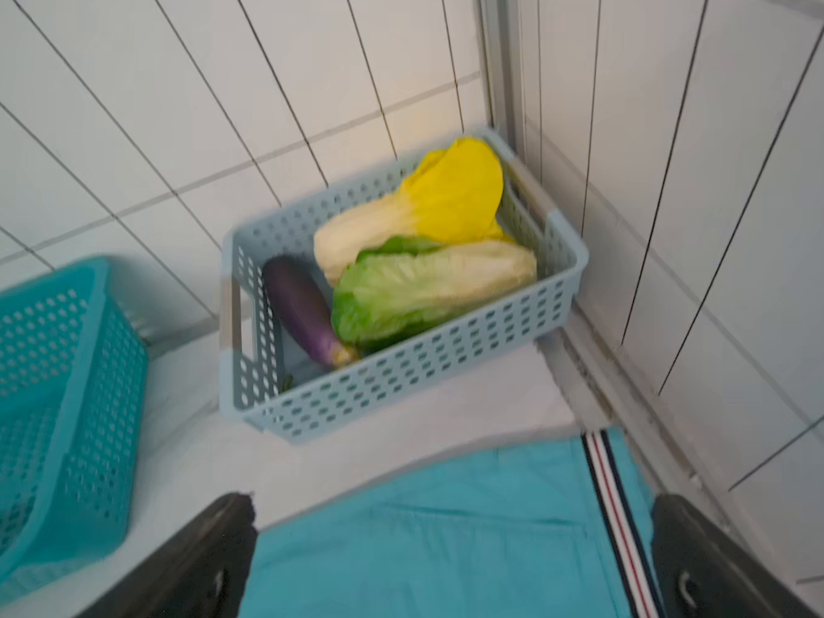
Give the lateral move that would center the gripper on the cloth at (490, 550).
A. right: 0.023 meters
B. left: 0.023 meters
A
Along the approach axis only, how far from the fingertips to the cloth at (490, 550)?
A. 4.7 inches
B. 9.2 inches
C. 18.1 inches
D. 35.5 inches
A
